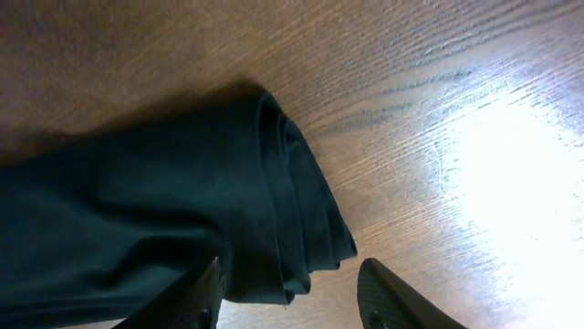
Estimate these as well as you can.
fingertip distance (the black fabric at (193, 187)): 10.1 centimeters
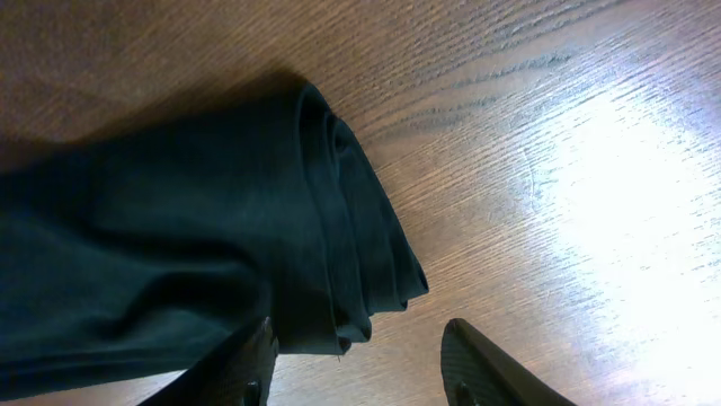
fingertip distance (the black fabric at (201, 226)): 11.5 centimeters
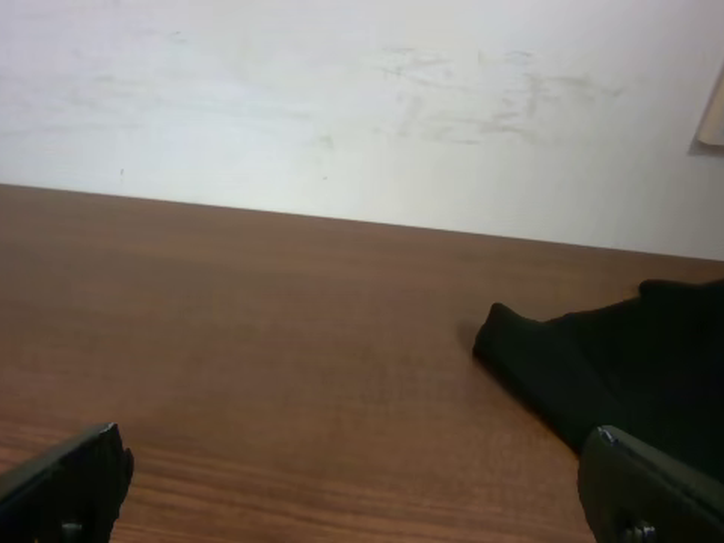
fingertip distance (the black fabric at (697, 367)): 42.9 centimeters
